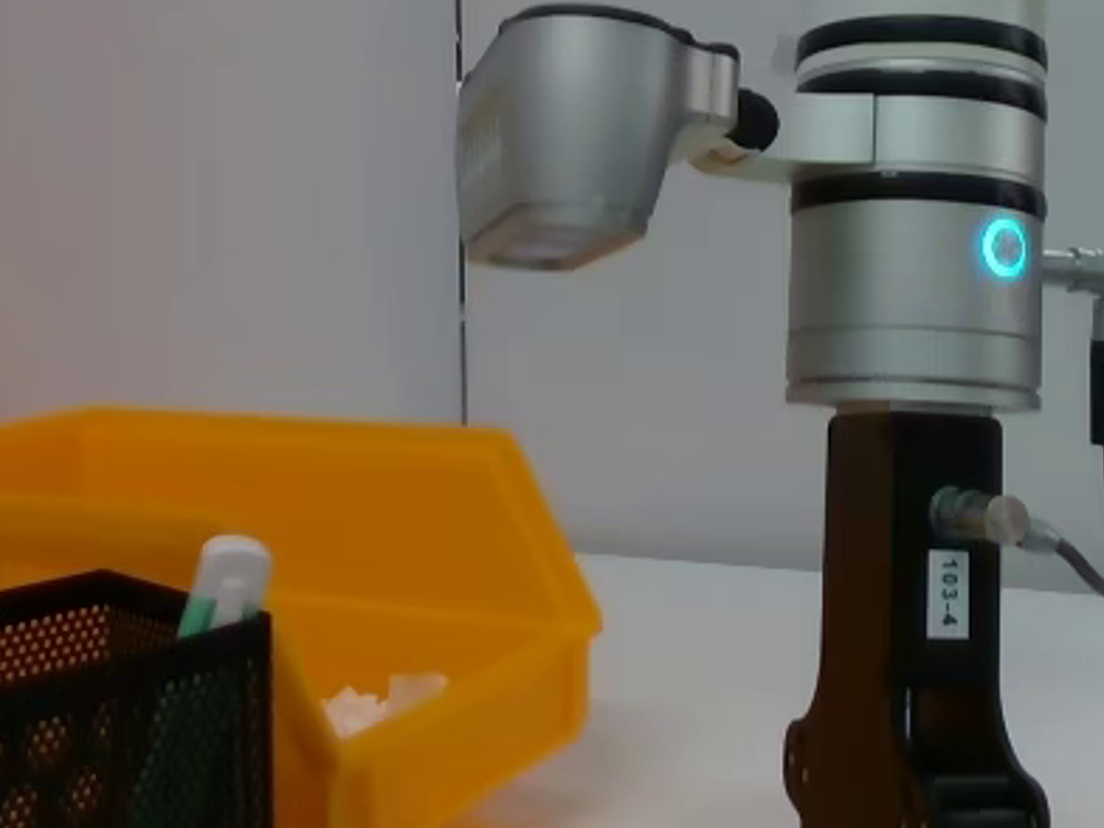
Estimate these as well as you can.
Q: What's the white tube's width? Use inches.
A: 0.6in
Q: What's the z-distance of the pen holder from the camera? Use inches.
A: 13.9in
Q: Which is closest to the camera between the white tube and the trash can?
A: the white tube
